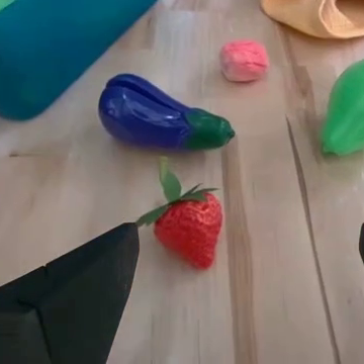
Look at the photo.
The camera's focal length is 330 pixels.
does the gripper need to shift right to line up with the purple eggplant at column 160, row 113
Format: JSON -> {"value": false}
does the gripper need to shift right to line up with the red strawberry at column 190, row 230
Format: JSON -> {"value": false}
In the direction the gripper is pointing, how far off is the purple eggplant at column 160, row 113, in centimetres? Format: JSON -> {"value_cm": 8}
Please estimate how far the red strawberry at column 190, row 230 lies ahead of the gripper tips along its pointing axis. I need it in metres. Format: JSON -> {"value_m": 0.03}
